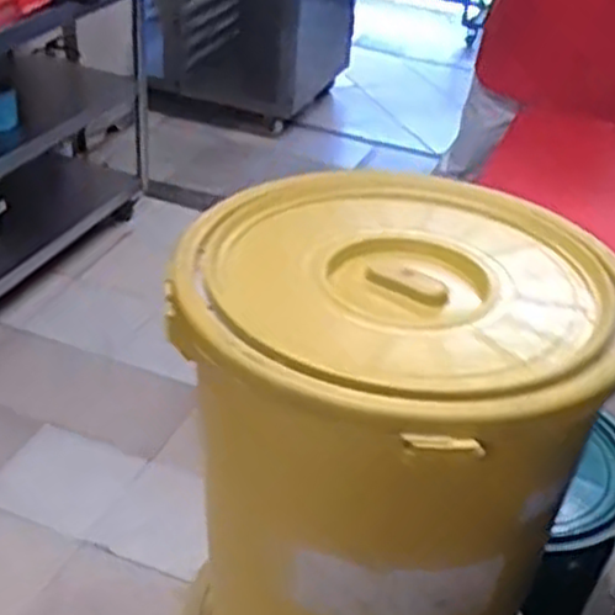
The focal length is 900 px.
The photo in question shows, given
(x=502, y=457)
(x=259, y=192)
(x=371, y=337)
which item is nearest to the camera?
(x=502, y=457)

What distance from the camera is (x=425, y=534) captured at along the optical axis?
2.653ft

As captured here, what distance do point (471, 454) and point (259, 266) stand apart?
0.337 m

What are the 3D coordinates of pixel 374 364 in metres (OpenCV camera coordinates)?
(0.058, 0.050, 0.780)

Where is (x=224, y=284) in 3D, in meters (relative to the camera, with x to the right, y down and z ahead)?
(-0.083, -0.023, 0.918)

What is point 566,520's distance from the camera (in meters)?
1.369

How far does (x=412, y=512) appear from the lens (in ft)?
2.588

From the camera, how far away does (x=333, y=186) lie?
1033 millimetres

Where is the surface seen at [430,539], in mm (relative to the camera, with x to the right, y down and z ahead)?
(114, 214, 814)

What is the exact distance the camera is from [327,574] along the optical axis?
861 mm

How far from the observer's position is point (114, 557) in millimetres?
2080

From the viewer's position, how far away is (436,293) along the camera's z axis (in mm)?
897

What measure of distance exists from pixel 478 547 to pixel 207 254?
39.4 centimetres

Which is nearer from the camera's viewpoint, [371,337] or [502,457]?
[502,457]

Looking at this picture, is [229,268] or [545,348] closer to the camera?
[545,348]

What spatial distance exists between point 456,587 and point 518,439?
0.216 meters

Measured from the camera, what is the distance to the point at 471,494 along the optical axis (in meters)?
0.774

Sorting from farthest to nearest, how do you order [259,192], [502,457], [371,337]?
[259,192]
[371,337]
[502,457]

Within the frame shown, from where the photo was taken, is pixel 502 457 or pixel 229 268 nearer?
pixel 502 457

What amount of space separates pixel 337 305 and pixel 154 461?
147.2 centimetres

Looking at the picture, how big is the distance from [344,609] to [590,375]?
33.8cm

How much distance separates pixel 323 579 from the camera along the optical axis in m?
0.864

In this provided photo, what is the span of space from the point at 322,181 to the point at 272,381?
13.37 inches
